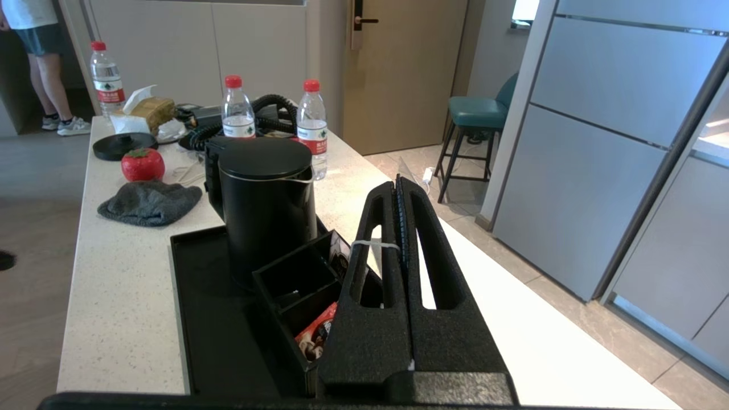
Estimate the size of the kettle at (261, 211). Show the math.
Actual span ~ 17.2 cm
Edge pixels: (257, 138), (265, 264)
Apparent span = sqrt((265 - 257)**2 + (264 - 138)**2) = 126 px
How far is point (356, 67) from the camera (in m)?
2.58
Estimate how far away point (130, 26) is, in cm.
191.9
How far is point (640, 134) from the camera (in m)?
1.23
